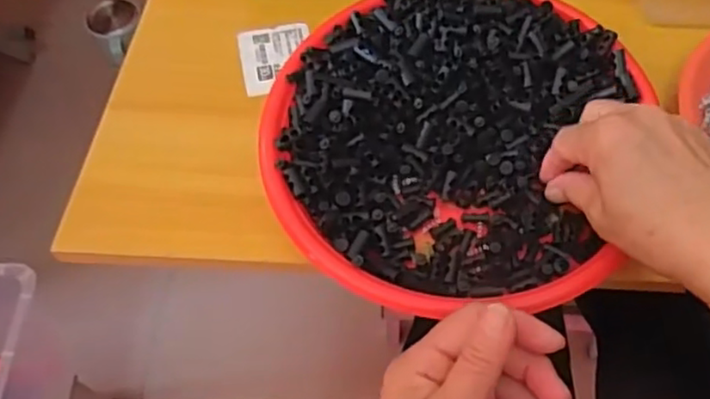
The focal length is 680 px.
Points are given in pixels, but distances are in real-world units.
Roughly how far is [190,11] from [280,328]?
1.898 ft

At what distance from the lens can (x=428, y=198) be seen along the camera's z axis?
40.6cm

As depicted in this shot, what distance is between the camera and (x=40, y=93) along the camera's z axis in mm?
1198

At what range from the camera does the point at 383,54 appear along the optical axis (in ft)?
1.392

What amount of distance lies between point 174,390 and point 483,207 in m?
0.664

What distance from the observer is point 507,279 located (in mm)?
374

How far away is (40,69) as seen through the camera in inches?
47.86

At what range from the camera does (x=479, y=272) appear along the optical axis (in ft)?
1.235

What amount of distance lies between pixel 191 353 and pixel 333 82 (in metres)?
0.629

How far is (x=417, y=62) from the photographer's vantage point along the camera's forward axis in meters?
0.419

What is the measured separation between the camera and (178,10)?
0.508m

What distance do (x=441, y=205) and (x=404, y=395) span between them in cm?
14.0

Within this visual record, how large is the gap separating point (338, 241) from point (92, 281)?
0.602 meters

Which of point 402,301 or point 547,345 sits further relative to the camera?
point 402,301

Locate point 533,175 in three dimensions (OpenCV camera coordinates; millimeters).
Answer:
(109, -14, 398)

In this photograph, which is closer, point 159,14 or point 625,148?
point 625,148

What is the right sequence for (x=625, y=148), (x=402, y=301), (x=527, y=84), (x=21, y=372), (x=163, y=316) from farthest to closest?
(x=163, y=316) → (x=21, y=372) → (x=527, y=84) → (x=402, y=301) → (x=625, y=148)

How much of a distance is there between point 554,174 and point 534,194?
18 millimetres

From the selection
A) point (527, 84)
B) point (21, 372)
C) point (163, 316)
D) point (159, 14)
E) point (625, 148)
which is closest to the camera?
point (625, 148)

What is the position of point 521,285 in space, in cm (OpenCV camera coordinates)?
(9.5, 4.9, 37.4)

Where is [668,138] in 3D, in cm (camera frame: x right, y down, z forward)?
(15.1, -3.0, 30.5)

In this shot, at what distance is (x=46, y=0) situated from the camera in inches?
50.75

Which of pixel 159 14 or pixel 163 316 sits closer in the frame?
pixel 159 14
